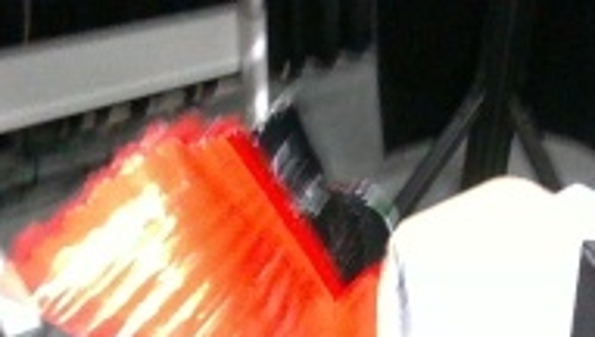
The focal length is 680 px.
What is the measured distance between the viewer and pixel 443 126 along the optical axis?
1544 mm

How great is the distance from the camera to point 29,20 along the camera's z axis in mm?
1677

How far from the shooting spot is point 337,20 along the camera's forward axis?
7.515ft

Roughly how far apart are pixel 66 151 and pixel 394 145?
903 mm

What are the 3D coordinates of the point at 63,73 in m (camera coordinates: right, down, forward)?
(-0.505, -0.202, 1.561)

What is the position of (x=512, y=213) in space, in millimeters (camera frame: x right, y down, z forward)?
(154, 32, 472)

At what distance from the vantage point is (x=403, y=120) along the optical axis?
152.6cm

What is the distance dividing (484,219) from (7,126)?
1312 mm

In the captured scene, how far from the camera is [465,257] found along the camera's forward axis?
0.432 meters

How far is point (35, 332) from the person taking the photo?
4.256 feet

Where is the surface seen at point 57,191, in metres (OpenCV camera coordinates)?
(-0.588, 0.063, 1.732)

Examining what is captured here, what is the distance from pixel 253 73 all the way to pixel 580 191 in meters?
1.320

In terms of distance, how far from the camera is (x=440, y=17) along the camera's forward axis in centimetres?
140.5

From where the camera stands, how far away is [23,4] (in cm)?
165.3

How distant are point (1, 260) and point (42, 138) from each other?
52.9 cm

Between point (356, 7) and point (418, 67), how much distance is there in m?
0.907

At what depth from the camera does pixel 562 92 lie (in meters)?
1.429
